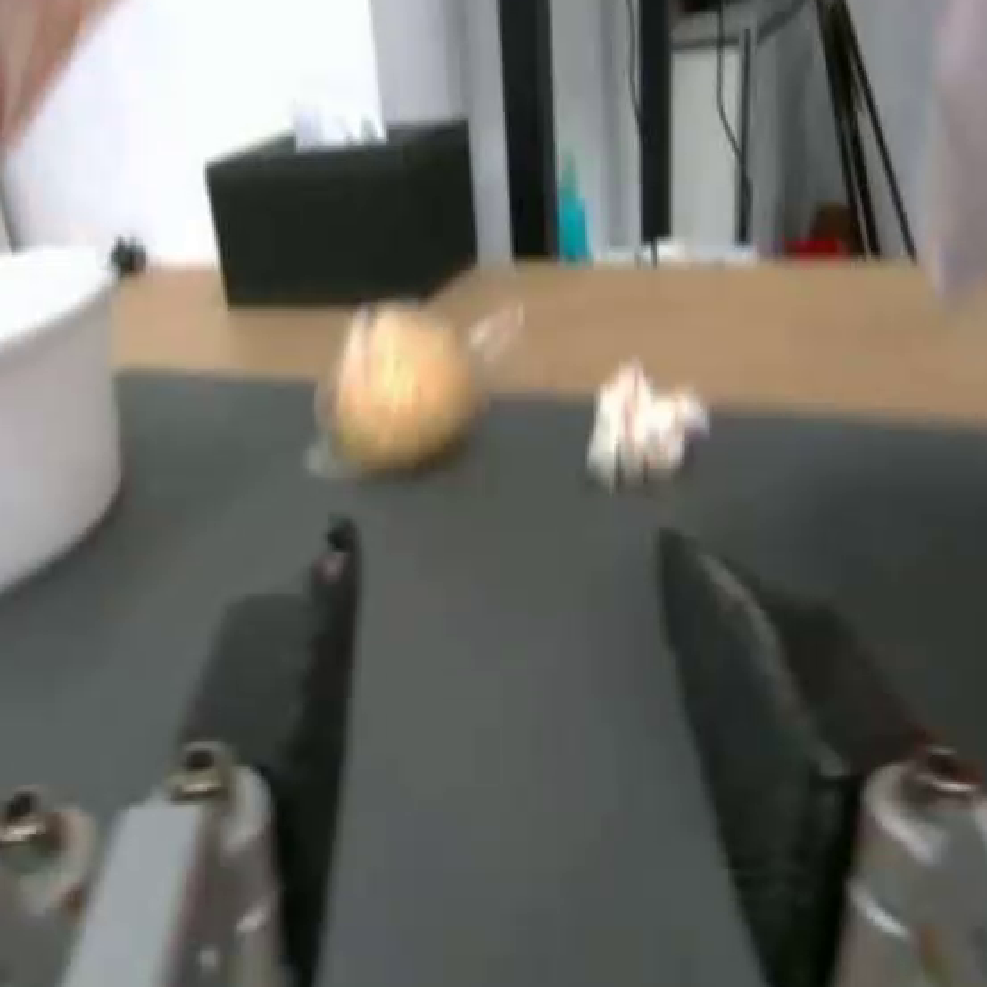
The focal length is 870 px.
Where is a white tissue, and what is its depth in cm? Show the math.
Position in the image: (648, 425)
Opposite edges: (597, 410), (684, 459)
Size in the image = √((684 − 597)² + (459 − 410)²) = 100 px
Actual size ≈ 4.7 cm
Distance = focal length × actual size / size in the image = 870 × 4.7 / 100 = 40.9 cm
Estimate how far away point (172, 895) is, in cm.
6.9
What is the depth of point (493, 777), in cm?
29.1
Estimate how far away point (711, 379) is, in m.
0.513
